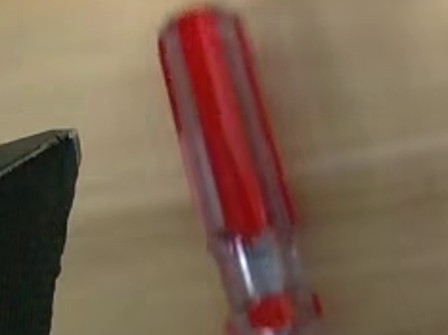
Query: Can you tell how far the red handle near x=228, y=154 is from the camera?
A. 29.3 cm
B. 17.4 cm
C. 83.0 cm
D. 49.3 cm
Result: B. 17.4 cm
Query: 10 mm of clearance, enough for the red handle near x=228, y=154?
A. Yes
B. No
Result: B. No
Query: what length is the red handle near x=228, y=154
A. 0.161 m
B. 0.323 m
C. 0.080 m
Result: C. 0.080 m
